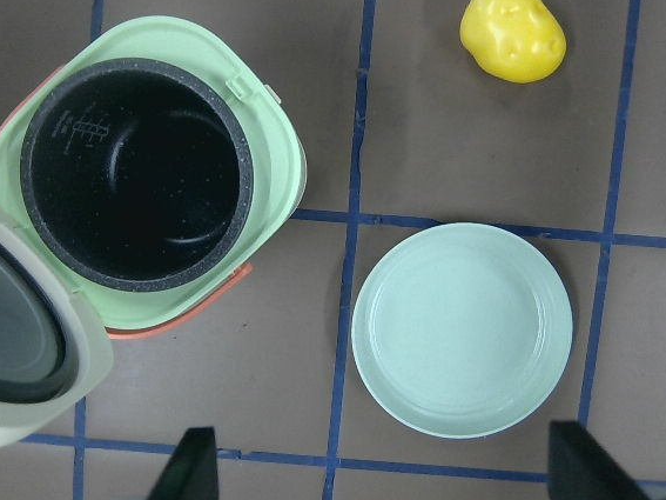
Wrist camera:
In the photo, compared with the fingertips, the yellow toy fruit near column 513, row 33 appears higher.
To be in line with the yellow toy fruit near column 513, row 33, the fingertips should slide 13.0 cm right.
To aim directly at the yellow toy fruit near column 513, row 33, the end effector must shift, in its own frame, up.
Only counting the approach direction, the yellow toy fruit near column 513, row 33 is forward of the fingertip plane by 30.3 cm.
